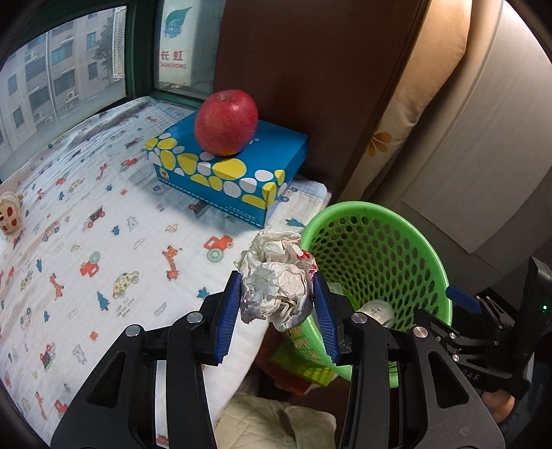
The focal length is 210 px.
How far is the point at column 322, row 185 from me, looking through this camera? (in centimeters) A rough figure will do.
38cm
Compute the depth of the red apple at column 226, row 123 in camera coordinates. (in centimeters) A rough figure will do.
23cm
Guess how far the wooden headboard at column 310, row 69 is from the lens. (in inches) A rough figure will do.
10in
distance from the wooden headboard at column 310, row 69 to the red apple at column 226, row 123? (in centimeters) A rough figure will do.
16cm
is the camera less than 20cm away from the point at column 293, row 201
No
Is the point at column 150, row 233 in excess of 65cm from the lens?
No
